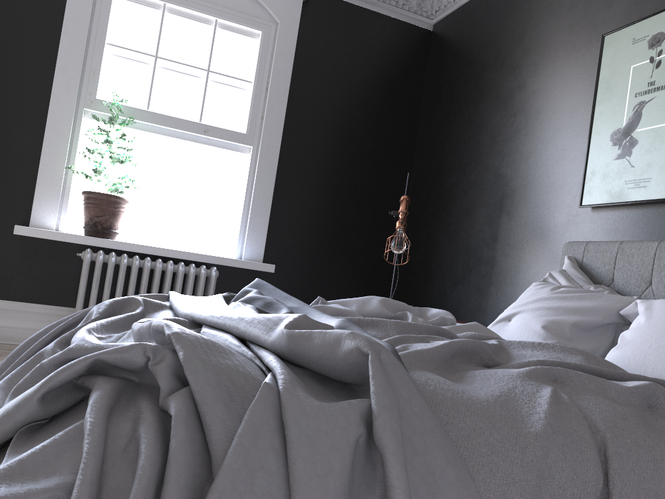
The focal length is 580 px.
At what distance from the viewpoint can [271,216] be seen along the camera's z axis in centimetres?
520

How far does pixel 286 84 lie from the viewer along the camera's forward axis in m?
5.08

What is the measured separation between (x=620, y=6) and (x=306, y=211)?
114 inches

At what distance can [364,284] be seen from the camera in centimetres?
555

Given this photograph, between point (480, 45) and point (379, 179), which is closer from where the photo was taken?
point (480, 45)

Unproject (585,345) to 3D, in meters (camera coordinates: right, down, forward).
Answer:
(1.12, 0.38, 2.56)

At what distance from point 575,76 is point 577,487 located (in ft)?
10.8

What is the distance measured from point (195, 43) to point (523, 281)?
3274 mm

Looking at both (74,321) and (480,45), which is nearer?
(74,321)

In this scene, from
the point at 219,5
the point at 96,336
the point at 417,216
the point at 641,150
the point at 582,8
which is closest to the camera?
the point at 96,336

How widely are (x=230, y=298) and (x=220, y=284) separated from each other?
2.78m

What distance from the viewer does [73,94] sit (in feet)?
14.6

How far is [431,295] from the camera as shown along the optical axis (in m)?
5.02

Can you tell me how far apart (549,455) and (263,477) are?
0.65 m

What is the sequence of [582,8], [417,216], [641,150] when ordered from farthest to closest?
[417,216]
[582,8]
[641,150]

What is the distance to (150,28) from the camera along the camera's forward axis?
471 cm

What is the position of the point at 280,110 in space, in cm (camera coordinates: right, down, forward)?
(-46, -132, 506)

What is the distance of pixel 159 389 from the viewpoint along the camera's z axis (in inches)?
41.4

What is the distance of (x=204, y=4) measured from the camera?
4.83 m

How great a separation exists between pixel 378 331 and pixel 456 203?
118 inches

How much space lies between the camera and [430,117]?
553 centimetres

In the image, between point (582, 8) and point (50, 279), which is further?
point (50, 279)

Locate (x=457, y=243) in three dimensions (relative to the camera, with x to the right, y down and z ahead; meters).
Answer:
(1.03, -0.15, 4.77)
